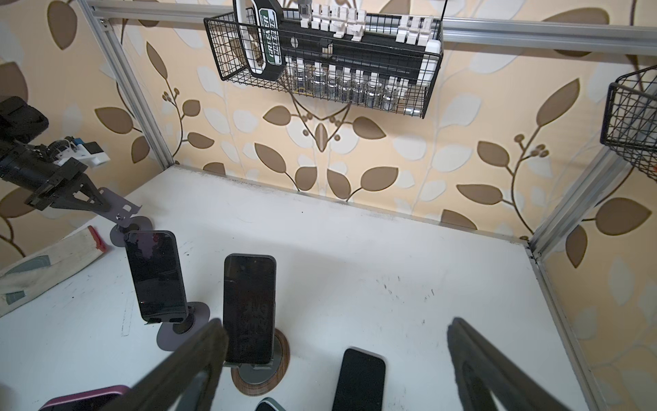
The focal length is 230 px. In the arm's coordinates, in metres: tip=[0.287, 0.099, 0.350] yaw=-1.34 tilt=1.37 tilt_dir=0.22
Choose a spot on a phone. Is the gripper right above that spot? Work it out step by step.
Phone: pixel (249, 271)
Spot straight below the gripper: below the image
Error right in the image ≈ -0.111 m
Error up in the image ≈ 0.150 m
Image right, in the arm's axes = (cos(yaw), sin(yaw)) = (cos(-1.34), sin(-1.34)) = (0.229, -0.973)
Image up, in the arm's axes = (-sin(yaw), cos(yaw)) = (0.973, 0.229)
Move = error right × image right + error up × image up = -0.111 × (0.229, -0.973) + 0.150 × (0.973, 0.229) = (0.121, 0.142) m
Target = tip + move = (0.287, 0.099) + (0.121, 0.142) = (0.408, 0.241) m
Length of the move = √(0.121² + 0.142²) = 0.187 m
Lined up (within 0.02 m)? 0.187 ≥ 0.02, so no
